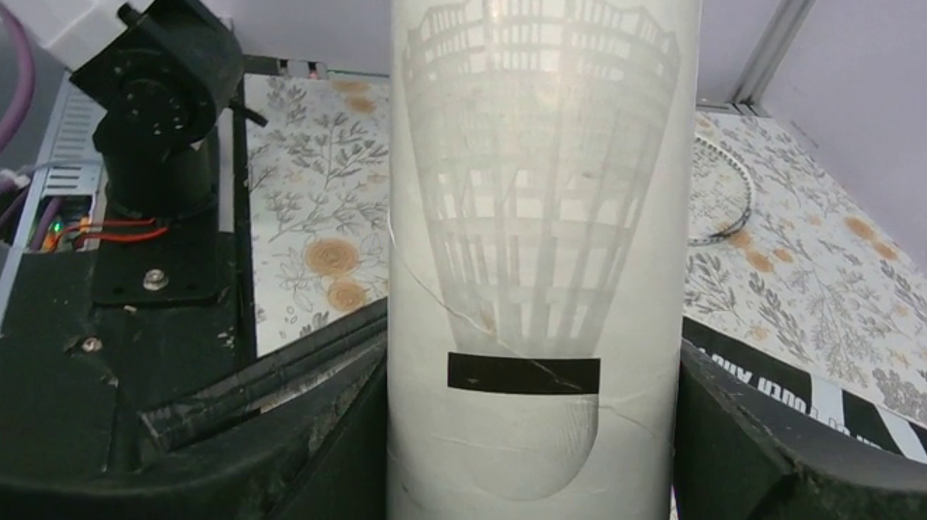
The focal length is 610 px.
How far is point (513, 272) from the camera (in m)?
0.098
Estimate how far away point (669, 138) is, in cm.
10.3
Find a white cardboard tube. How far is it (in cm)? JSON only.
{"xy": [547, 18], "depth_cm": 9.4}
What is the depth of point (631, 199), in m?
0.100
